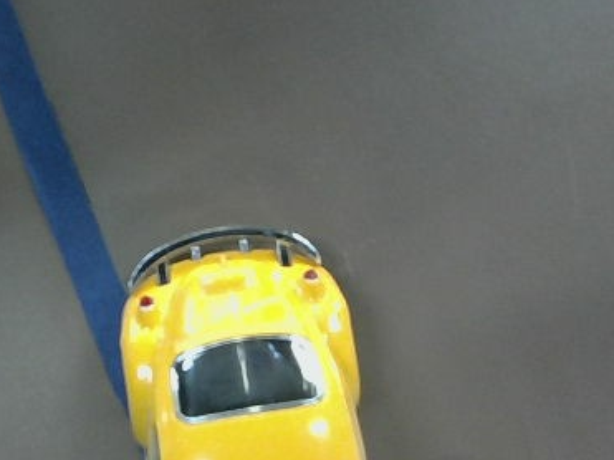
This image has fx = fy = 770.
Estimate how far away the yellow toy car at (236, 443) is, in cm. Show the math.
Physical size ~ 4.0 cm
Edge pixels: (147, 454), (357, 430)
Size in the image = sqrt((357 - 147)**2 + (454 - 430)**2) = 211 px
Depth = focal length * physical size / size in the image = 770 * 4.0 / 211 = 14.6 cm
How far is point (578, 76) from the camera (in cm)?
17.6
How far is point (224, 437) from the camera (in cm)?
13.5
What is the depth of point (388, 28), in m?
0.17
